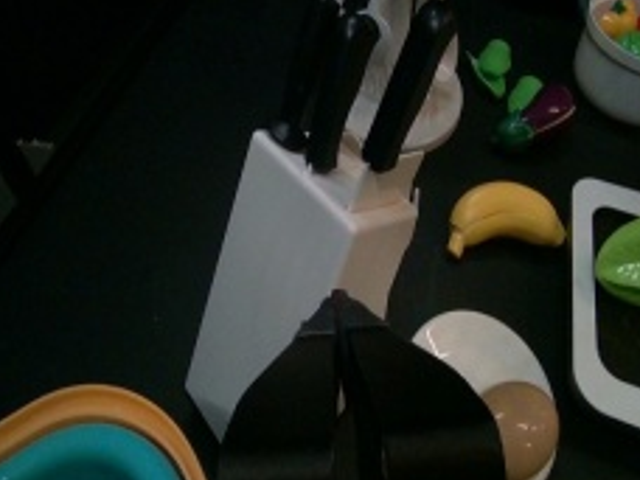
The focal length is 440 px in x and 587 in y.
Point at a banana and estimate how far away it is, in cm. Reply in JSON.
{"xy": [501, 209], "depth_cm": 33.6}
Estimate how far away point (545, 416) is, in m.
0.244
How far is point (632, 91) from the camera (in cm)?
40.2
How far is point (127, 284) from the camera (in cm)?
32.7
